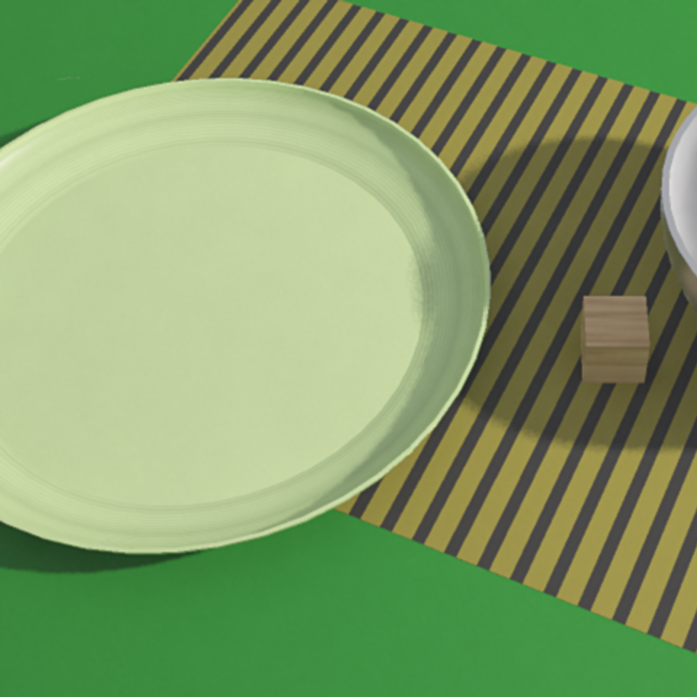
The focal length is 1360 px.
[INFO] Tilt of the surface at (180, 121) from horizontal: 23 deg
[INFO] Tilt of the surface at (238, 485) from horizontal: 0 deg
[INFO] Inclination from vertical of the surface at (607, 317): 90 deg
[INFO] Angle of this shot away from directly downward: 37 deg
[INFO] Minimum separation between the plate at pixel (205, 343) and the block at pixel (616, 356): 41 millimeters
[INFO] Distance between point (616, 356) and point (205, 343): 185 millimeters
